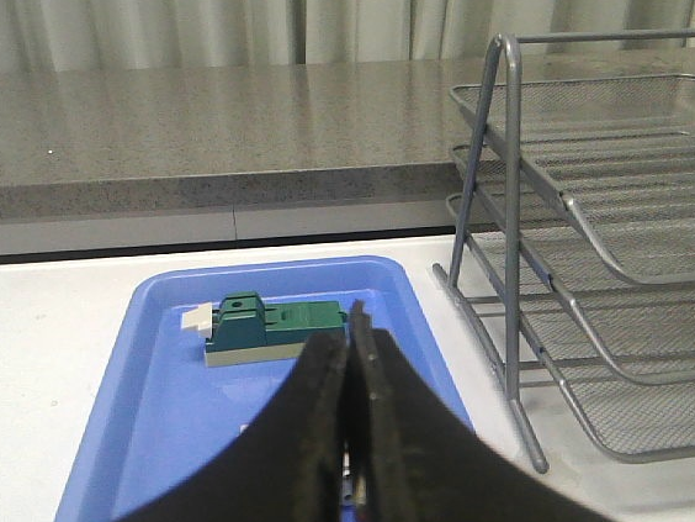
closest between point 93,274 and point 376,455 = point 376,455
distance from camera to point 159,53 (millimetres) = 1092
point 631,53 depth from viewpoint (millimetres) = 1131
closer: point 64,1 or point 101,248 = point 101,248
